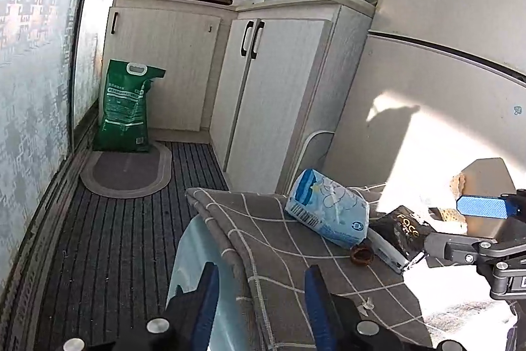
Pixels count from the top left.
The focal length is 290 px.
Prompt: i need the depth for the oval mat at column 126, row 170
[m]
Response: 1.101

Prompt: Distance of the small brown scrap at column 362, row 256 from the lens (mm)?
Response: 242

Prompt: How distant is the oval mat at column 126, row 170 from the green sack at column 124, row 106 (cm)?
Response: 30.4

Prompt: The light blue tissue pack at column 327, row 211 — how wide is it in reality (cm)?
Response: 7.7

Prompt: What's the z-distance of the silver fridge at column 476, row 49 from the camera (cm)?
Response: 27.2

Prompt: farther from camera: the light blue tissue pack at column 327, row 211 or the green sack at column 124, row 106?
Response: green sack

